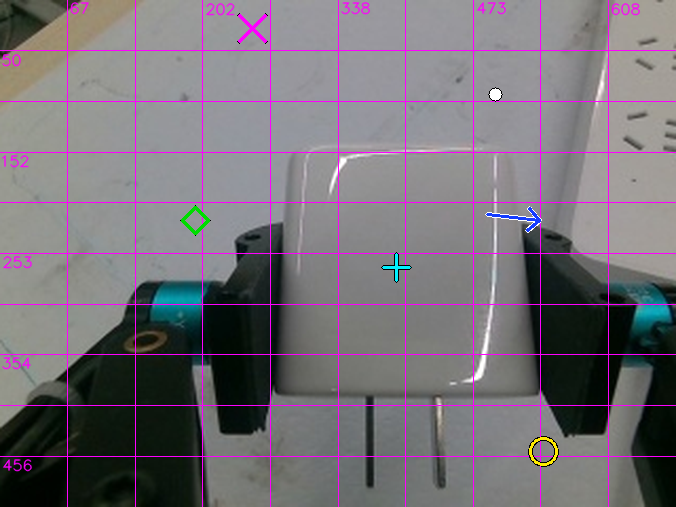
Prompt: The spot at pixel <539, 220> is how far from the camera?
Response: 193mm

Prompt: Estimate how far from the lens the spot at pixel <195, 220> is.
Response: 222mm

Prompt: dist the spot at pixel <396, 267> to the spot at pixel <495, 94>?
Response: 183mm

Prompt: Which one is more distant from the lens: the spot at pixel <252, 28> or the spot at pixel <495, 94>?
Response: The spot at pixel <252, 28>

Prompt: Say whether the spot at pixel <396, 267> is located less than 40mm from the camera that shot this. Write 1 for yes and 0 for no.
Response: 0

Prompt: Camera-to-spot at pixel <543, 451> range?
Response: 157mm

